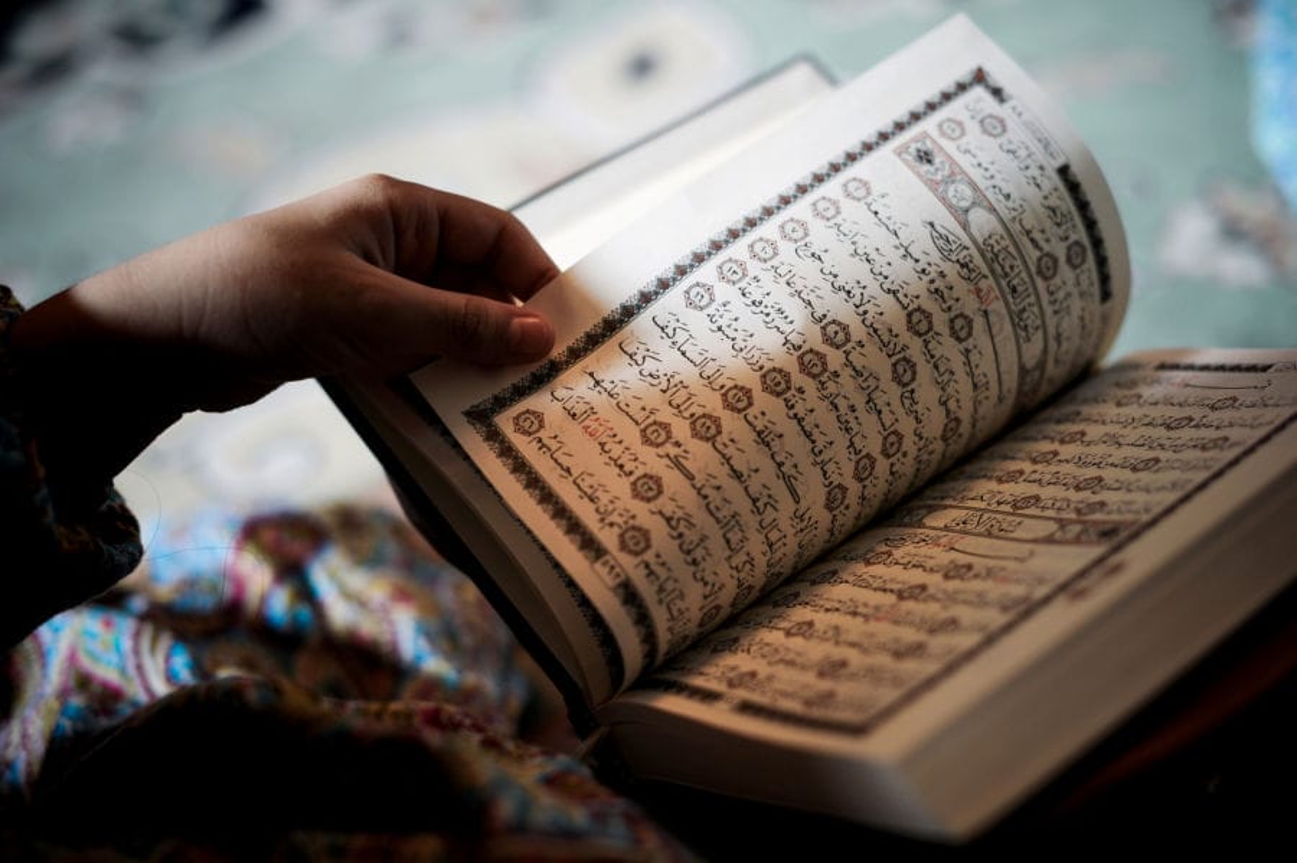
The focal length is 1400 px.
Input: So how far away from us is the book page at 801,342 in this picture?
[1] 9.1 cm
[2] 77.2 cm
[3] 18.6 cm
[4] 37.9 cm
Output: 4
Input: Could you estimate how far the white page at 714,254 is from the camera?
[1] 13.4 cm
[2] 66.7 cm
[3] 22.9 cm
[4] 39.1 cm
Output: 4
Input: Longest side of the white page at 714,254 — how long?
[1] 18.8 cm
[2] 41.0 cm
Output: 1
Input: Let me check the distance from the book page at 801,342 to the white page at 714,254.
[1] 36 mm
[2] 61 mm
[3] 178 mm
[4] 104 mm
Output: 1
